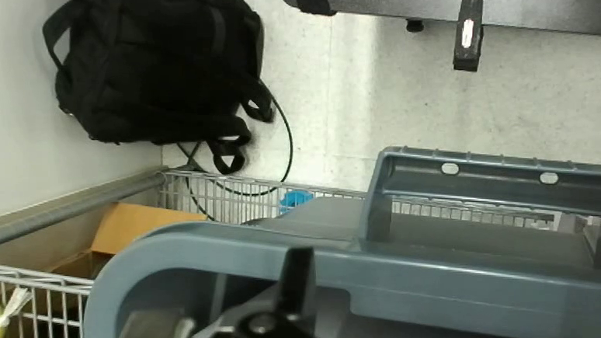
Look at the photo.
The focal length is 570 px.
Which is nearer in depth, pixel 523,178 or pixel 117,161?
Pixel 523,178
how far away is pixel 559,176 from the camera in this shot
Measure in metres.
About 0.302 metres
Work out how far pixel 144,308 is from the camera's viewpoint. Measure in metres.
About 0.327 metres
Estimate depth: pixel 564,149. Measure in metres.
About 1.112 metres
